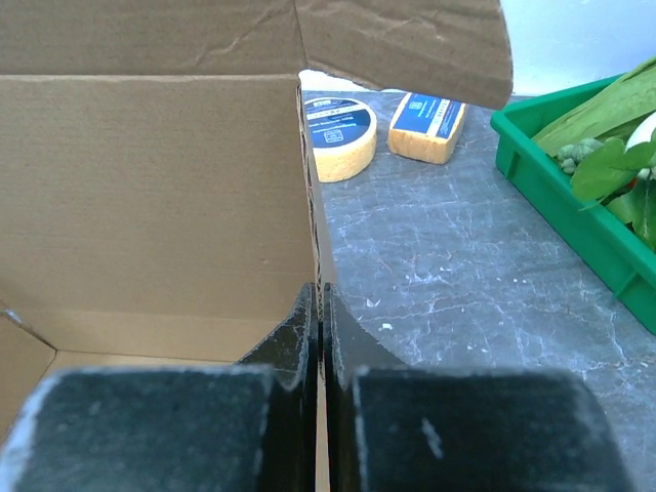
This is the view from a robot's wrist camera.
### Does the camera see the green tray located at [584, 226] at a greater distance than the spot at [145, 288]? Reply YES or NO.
YES

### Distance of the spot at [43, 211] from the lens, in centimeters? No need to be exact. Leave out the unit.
19

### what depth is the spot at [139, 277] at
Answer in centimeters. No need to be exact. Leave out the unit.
23

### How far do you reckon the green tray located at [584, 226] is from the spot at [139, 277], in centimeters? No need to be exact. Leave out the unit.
33

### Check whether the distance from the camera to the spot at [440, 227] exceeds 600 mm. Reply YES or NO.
NO

